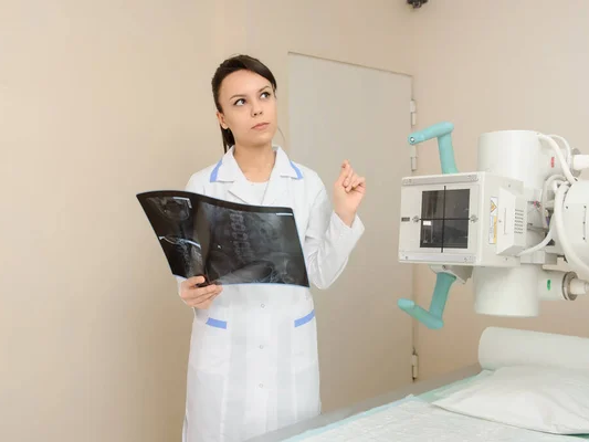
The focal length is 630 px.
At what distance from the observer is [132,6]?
212 cm

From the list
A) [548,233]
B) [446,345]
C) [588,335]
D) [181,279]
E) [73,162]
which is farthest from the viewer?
[446,345]

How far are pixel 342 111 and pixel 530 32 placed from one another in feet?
2.74

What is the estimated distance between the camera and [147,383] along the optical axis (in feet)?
7.04

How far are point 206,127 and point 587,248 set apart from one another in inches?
59.5

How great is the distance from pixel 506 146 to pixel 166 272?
1.36 m

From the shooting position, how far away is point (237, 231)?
1.28 m

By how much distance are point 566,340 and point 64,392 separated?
1483 mm

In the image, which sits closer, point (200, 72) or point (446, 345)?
point (200, 72)

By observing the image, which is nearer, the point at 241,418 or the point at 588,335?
the point at 241,418

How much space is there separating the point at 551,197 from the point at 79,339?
1.47m

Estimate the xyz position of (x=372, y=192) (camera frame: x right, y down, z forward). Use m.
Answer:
(0.36, -0.13, 2.85)

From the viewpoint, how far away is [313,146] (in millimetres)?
2571

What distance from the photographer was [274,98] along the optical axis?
5.19 feet

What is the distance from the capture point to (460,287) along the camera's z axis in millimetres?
2789

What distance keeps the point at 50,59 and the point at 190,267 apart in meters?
0.99

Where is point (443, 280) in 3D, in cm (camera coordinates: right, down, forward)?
(31, 12, 130)

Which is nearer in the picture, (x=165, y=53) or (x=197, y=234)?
(x=197, y=234)

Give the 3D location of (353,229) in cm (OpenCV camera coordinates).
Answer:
(13, 2, 143)

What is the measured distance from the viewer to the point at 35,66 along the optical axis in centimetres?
190

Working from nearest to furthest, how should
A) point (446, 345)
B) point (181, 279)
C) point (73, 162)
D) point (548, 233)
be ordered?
point (548, 233), point (181, 279), point (73, 162), point (446, 345)

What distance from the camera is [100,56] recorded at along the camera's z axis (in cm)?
204

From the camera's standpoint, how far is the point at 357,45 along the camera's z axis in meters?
2.76
